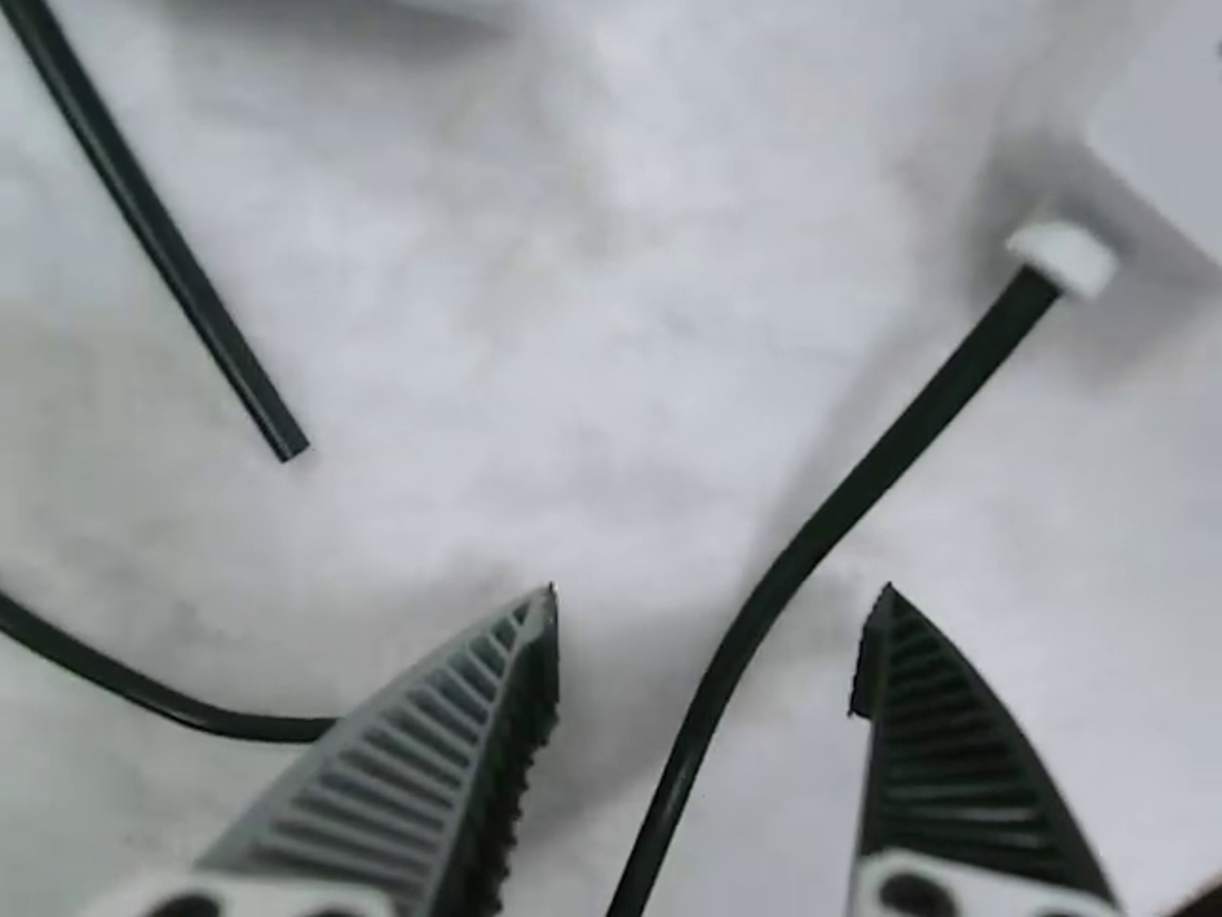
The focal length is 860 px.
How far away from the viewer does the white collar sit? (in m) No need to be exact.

0.10 m

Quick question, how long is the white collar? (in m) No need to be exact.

0.01 m

